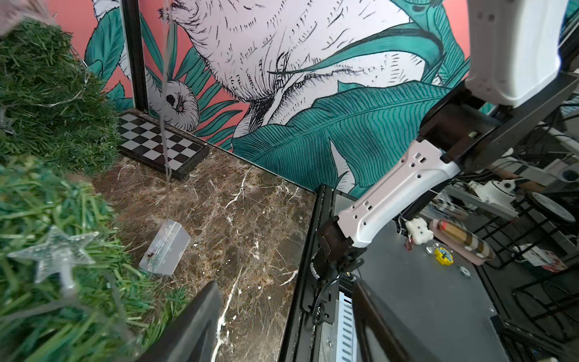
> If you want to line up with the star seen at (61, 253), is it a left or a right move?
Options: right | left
left
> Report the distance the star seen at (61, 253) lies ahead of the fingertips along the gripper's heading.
1.2 centimeters
